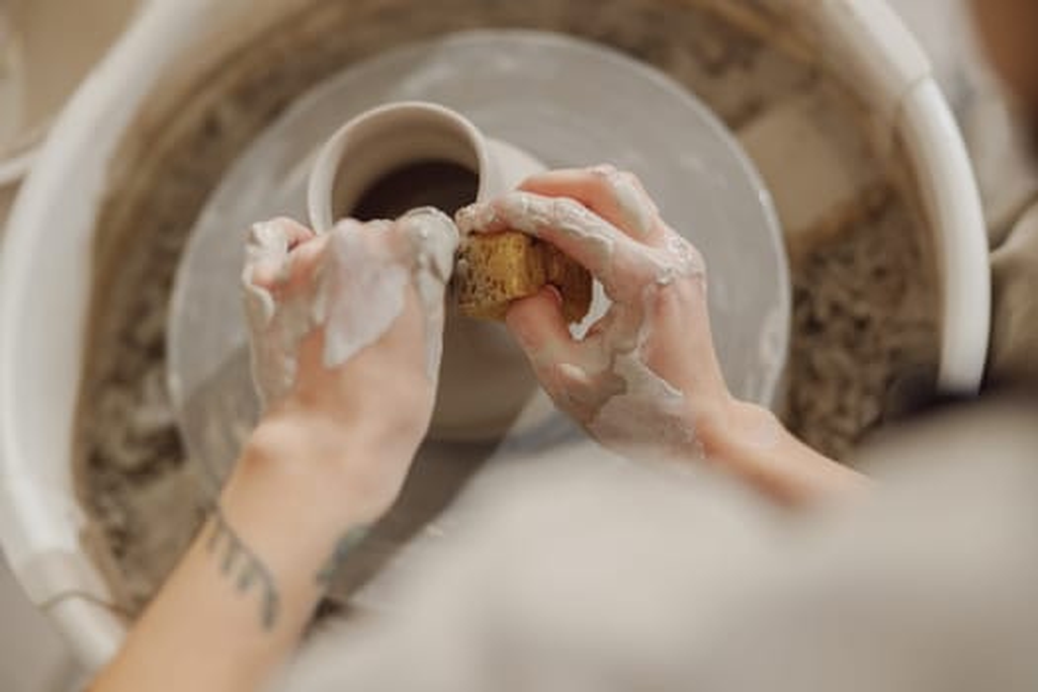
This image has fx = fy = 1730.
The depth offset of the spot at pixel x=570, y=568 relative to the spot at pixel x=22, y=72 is -69.5 cm.
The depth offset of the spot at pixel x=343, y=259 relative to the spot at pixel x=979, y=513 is 27.3 cm.
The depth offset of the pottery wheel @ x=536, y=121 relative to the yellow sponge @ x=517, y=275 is 19.6 cm.
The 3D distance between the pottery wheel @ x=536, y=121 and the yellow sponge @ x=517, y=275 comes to 21.8 cm.
